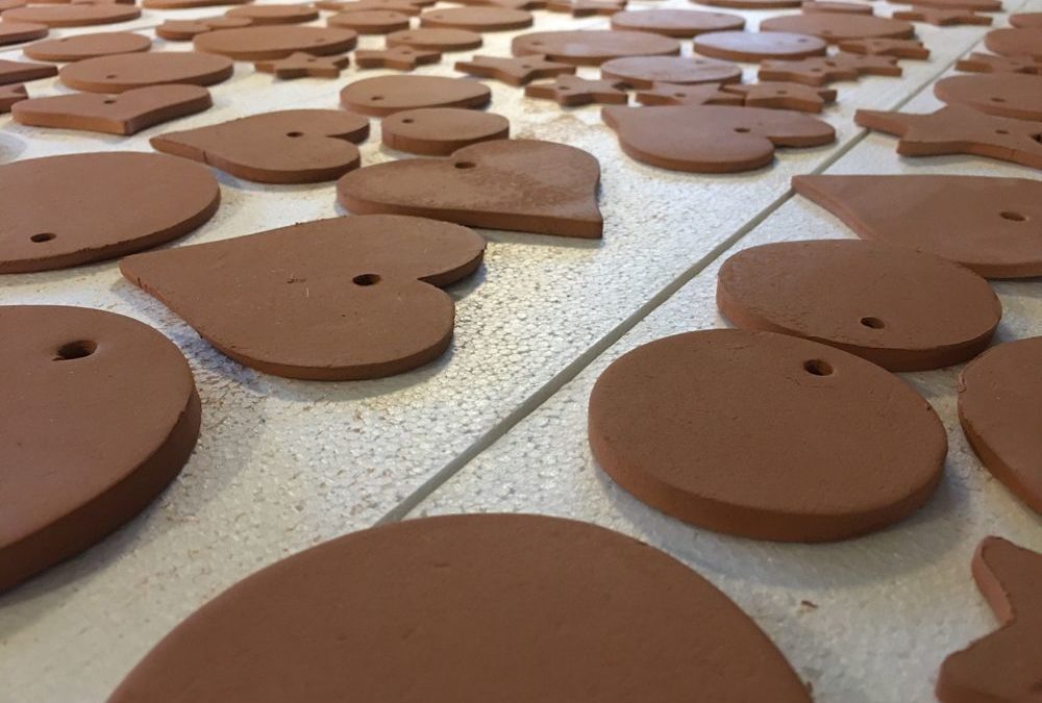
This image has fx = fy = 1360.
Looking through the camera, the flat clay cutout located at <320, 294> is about 12 in away.
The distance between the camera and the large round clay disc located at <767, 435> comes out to 10 in.
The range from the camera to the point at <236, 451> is 10 in.
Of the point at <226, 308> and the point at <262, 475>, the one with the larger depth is the point at <226, 308>.
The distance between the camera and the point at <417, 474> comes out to 10 in.
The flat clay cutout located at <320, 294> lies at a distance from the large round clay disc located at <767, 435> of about 4 in.
